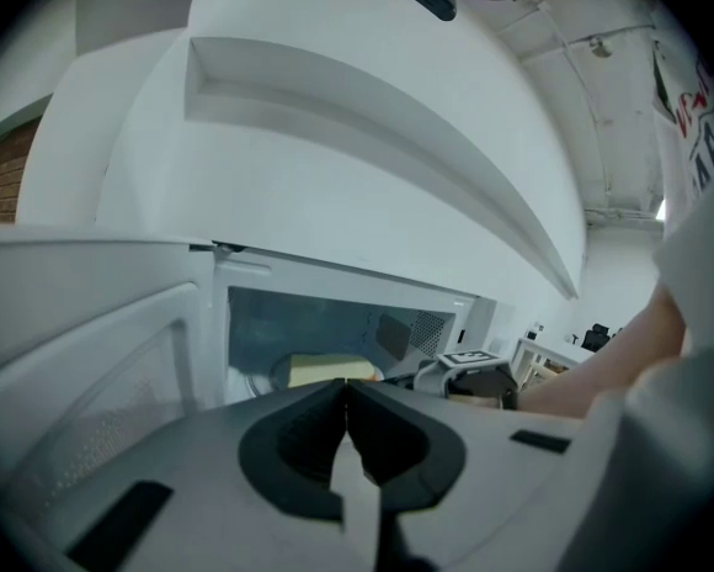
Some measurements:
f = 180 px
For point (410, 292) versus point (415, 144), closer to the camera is point (410, 292).
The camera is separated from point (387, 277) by 184 mm.
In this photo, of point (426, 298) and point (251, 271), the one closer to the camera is point (251, 271).
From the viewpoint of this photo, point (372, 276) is 177 mm away.
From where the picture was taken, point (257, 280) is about 134 mm away.
